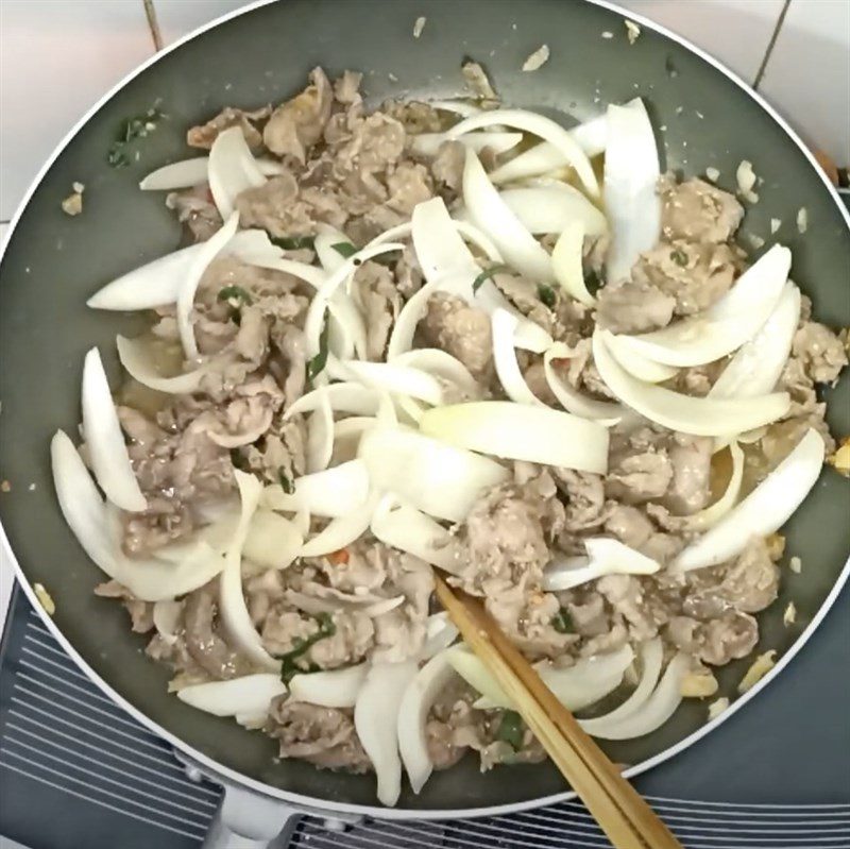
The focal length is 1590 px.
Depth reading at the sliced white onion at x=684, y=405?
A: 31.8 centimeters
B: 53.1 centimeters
B
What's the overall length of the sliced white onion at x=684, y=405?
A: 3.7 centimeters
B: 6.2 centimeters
B
